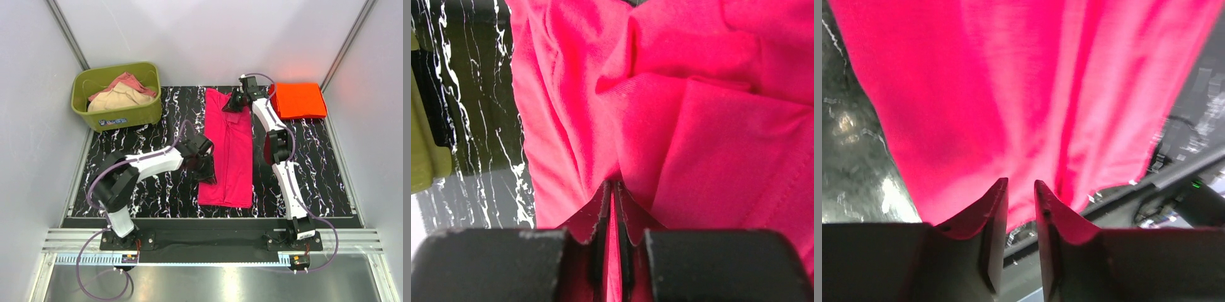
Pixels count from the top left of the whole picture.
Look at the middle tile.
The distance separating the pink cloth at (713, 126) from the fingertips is 2.8 in.
